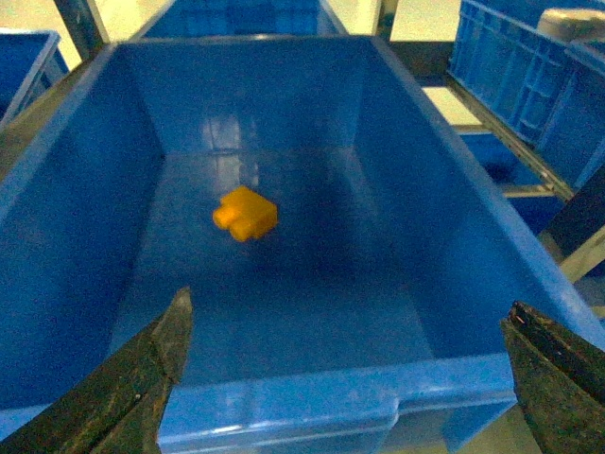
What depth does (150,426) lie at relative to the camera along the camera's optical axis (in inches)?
3.25

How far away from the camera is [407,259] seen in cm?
41.7

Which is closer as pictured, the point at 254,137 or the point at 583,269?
the point at 583,269

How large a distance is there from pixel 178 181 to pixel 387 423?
0.48m

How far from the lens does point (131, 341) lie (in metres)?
0.08

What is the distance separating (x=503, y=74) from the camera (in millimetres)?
729

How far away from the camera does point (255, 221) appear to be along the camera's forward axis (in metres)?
0.45

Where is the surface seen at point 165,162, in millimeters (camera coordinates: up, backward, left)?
(114, -586, 223)

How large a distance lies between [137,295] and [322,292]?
7.77 inches

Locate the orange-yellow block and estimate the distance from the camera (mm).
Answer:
(245, 213), 454 mm

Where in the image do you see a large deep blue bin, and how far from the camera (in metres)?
(285, 401), 0.160 metres

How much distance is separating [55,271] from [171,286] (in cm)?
13.2

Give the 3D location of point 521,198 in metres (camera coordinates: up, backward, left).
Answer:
(0.064, -0.630, -0.348)

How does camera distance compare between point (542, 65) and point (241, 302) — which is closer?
point (241, 302)

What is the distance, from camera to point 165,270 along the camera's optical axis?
1.411ft

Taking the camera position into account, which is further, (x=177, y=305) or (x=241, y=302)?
(x=241, y=302)

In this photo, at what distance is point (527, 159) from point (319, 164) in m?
0.39

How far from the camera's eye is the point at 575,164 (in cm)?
56.2

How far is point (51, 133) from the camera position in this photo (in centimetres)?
32.1
